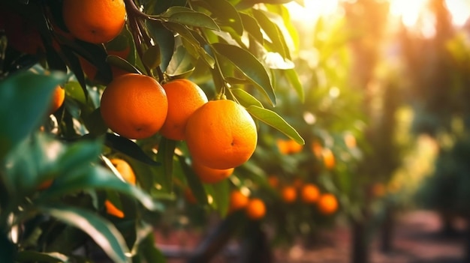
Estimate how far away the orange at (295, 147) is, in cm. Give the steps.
Endpoints: (288, 146), (302, 146)
Physical size ~ 5.4 cm
Size in the image = 302 - 288 = 14 px
Focal length ~ 490 px
Depth = focal length * physical size / size in the image = 490 * 5.4 / 14 = 189.0 cm
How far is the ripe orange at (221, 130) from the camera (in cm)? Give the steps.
Endpoints: (185, 134), (257, 134)
Physical size ~ 8.2 cm
Size in the image = 257 - 185 = 72 px
Depth = focal length * physical size / size in the image = 490 * 8.2 / 72 = 55.8 cm
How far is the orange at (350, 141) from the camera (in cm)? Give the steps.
Endpoints: (349, 133), (349, 148)
Physical size ~ 6.6 cm
Size in the image = 148 - 133 = 15 px
Depth = focal length * physical size / size in the image = 490 * 6.6 / 15 = 215.6 cm
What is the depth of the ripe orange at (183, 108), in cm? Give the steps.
Endpoints: (183, 78), (183, 140)
Physical size ~ 7.2 cm
Size in the image = 140 - 78 = 62 px
Depth = focal length * physical size / size in the image = 490 * 7.2 / 62 = 56.9 cm
